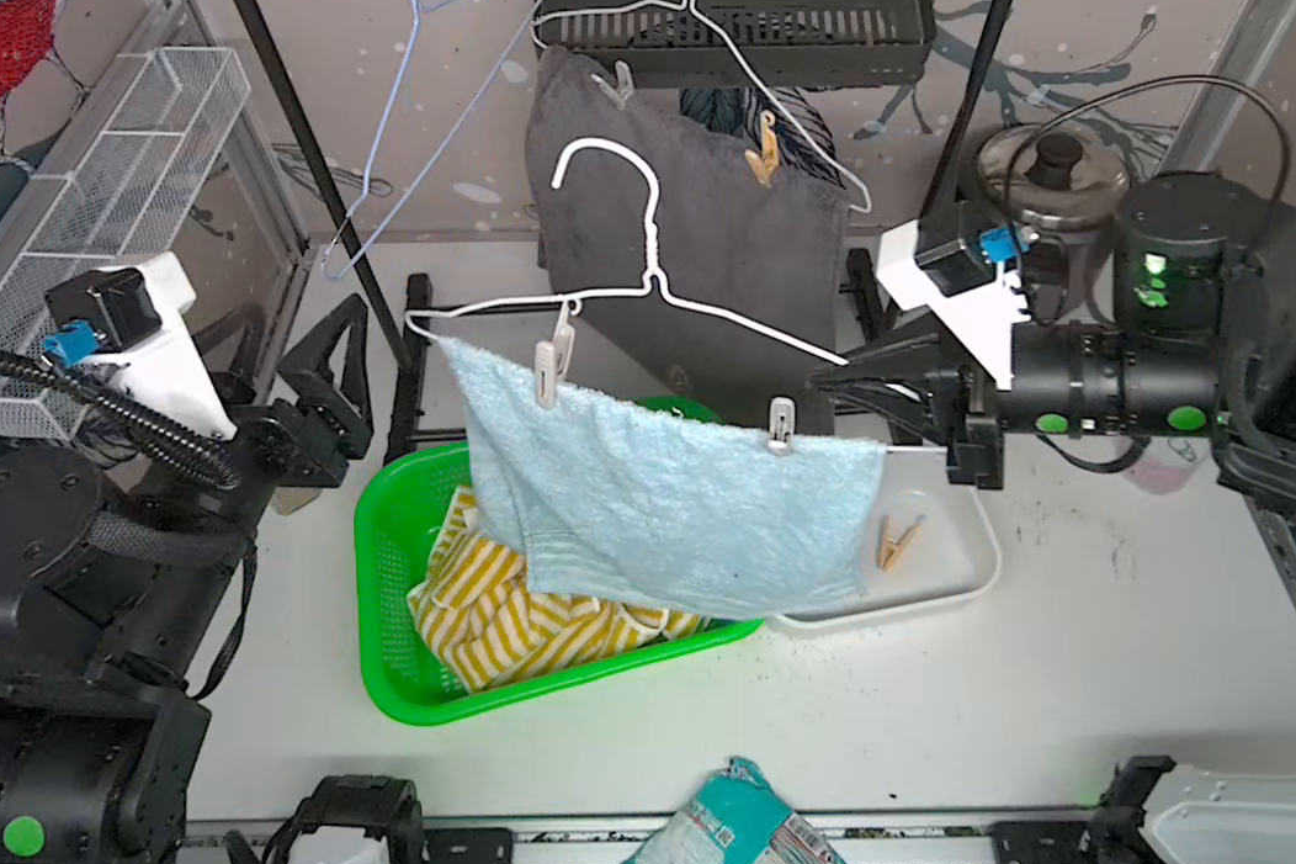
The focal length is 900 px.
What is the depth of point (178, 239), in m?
0.81
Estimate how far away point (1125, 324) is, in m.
0.41
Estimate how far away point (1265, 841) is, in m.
0.55
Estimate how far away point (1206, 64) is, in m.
1.07
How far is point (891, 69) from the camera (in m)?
0.93
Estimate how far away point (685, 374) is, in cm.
103.0
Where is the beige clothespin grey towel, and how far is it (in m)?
(623, 90), 0.817 m
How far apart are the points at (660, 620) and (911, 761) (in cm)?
25.6
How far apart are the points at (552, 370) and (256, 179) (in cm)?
79.4
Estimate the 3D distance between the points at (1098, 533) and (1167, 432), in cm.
59.2
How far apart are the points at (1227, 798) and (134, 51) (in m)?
1.14
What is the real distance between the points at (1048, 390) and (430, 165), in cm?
53.1
